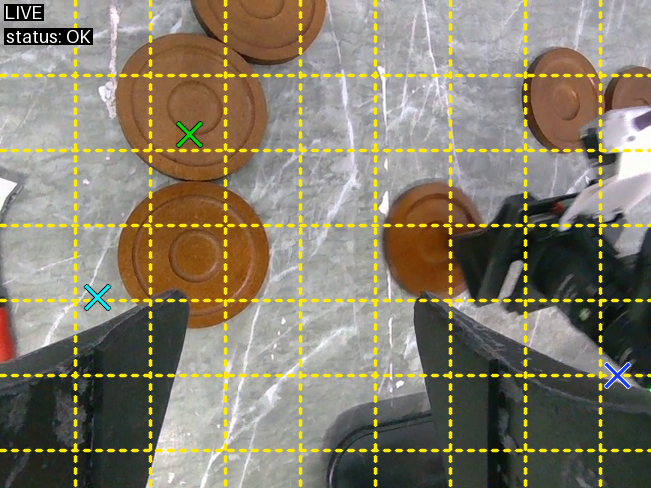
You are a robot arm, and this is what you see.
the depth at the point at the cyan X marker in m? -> 0.310 m.
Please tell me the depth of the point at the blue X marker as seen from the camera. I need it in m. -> 0.513 m.
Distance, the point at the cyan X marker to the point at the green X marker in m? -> 0.136 m.
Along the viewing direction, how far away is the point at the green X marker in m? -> 0.327 m.
